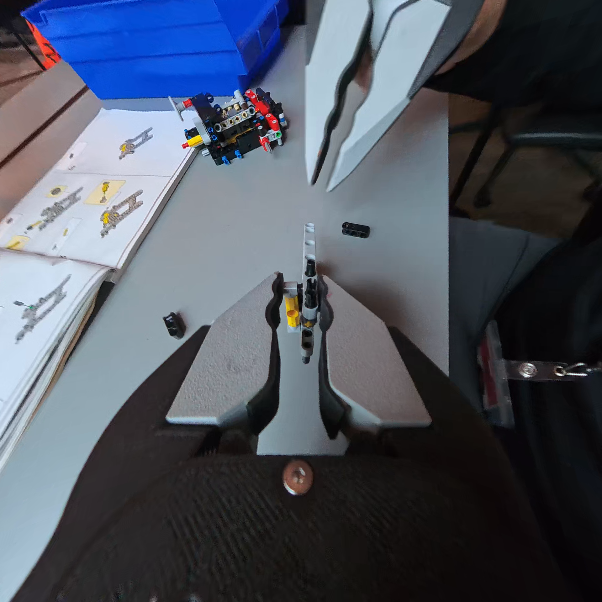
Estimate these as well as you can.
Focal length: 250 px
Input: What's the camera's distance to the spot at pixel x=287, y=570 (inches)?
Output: Approximately 1.5 inches
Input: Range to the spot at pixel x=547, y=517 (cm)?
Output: Approximately 18.4 centimetres
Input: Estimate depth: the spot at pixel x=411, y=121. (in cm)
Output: Approximately 27.9 centimetres
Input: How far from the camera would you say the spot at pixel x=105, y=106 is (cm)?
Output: Approximately 40.3 centimetres
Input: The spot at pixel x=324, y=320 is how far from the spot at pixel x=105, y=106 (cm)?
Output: Approximately 54.2 centimetres
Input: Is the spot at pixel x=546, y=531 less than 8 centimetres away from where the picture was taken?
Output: No
